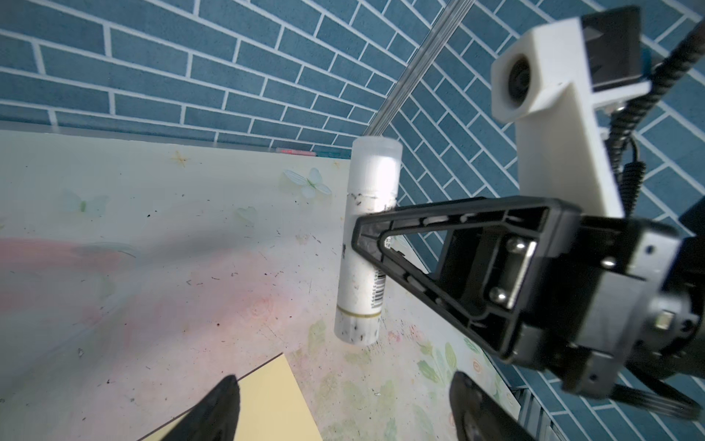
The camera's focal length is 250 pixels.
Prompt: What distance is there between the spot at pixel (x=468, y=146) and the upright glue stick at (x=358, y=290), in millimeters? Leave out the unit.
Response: 587

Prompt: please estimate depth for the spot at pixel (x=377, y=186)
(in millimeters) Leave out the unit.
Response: 123

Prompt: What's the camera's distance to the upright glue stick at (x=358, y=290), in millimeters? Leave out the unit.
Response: 127

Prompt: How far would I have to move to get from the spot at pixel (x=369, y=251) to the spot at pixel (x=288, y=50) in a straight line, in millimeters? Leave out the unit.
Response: 462

